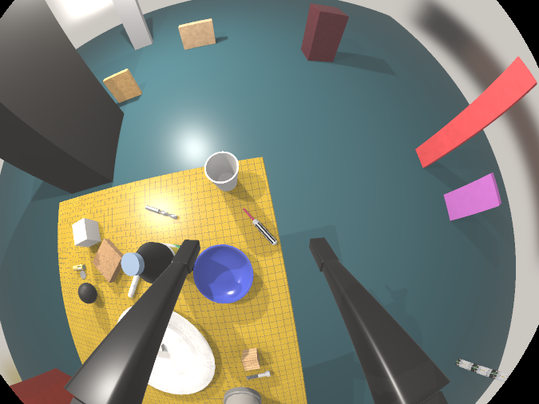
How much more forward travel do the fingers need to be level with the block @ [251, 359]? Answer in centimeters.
about 7.7 cm
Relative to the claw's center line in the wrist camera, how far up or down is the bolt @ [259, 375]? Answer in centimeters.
40.3 cm down
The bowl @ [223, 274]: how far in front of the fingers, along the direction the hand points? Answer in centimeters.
about 20.8 cm
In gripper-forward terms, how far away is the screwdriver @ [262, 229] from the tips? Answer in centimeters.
about 25.2 cm
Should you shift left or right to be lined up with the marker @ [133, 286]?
left
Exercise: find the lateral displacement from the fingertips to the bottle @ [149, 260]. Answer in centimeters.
14.0 cm left
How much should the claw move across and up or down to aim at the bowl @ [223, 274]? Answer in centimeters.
6.3 cm left and 20.1 cm down
